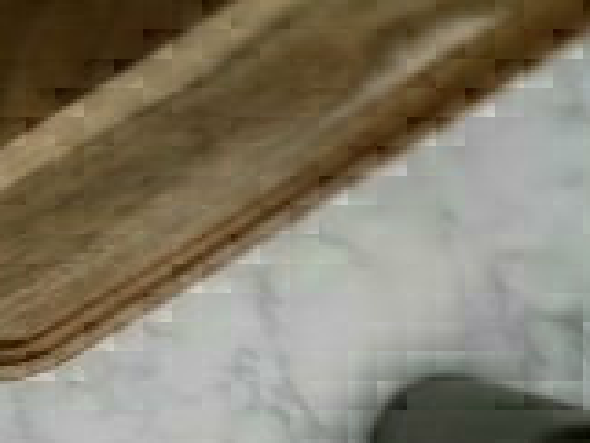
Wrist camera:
Prompt: What's the camera depth reading for the surface at 214,261?
Response: 47.4 cm

Prompt: Check whether the distance from the camera to the surface at 474,192 exceeds 100 cm. Reply YES or NO.
Response: NO

Prompt: So how far away from us is the surface at 262,1 in this picture?
Response: 47.3 cm

Prompt: Along the viewing direction, how far away is the surface at 580,137?
Response: 50.8 cm

Prompt: Depth estimate for the surface at 126,433, please.
Response: 48.3 cm

Prompt: The surface at 291,349 is how far from the camera?
Response: 49.1 cm

